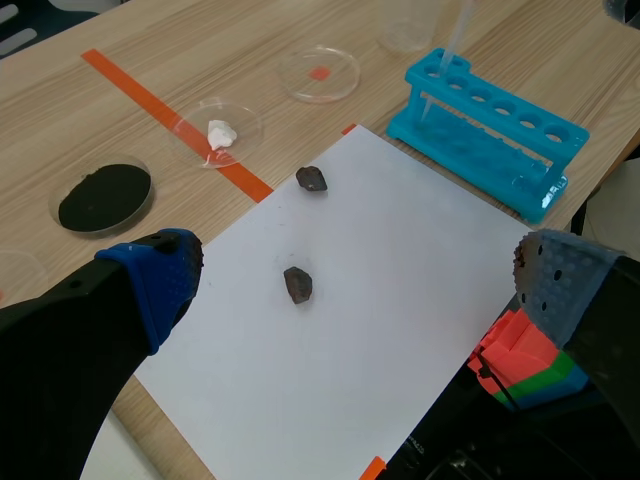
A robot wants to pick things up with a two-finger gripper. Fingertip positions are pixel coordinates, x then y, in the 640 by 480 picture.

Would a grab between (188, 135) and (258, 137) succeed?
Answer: Yes

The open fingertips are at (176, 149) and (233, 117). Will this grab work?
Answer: No

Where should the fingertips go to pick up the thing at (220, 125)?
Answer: [[198, 144], [247, 132]]

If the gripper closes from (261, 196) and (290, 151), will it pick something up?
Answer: No

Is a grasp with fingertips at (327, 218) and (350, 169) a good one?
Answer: No

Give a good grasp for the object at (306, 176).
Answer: [[299, 208], [326, 161]]

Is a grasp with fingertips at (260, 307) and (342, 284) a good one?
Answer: Yes

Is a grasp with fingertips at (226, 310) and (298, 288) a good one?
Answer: No

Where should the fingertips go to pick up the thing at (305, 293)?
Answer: [[274, 294], [324, 279]]

